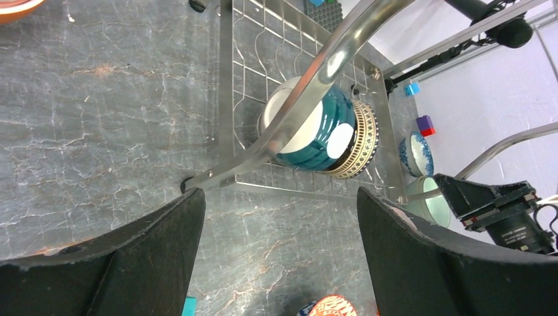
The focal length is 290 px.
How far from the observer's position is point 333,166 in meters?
0.330

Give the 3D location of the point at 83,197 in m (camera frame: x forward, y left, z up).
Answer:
(0.248, 0.176, -0.034)

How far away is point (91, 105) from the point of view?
0.892 feet

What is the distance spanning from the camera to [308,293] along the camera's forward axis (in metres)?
0.395

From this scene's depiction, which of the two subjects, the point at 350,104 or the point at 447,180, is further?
the point at 447,180

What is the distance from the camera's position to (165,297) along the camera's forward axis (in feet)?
0.323

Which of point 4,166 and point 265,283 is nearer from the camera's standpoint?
point 4,166

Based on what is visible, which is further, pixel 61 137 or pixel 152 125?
pixel 152 125

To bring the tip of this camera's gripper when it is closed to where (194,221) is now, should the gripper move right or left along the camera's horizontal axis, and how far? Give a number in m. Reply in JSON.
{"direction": "left", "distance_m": 0.039}

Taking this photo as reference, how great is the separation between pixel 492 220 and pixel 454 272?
415mm

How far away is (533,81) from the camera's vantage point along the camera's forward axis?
71.4 cm

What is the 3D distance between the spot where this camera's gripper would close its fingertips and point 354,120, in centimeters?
20.2

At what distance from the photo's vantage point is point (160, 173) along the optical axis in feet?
0.986

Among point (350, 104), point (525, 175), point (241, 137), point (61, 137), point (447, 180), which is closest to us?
point (61, 137)

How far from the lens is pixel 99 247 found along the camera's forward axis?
0.076m

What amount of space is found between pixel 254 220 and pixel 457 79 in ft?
2.676

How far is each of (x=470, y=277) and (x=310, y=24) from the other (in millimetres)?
570

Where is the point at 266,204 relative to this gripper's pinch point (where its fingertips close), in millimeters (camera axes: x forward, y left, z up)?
(237, 20, -43)

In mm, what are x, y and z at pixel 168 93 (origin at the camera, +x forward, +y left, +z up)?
(331, 134, 77)

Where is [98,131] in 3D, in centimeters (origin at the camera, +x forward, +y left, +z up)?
(27.1, 17.8, 2.7)

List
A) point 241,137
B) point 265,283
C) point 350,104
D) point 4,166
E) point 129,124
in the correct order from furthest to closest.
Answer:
point 241,137 > point 265,283 > point 350,104 > point 129,124 > point 4,166

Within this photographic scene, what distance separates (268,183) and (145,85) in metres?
0.194

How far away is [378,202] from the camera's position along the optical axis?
0.117 m

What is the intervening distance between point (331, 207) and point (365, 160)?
15.4 cm

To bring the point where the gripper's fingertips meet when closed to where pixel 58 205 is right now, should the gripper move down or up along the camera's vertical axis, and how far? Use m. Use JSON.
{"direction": "down", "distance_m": 0.020}

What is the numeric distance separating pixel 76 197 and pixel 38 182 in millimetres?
29

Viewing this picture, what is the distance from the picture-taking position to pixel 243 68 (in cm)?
42.2
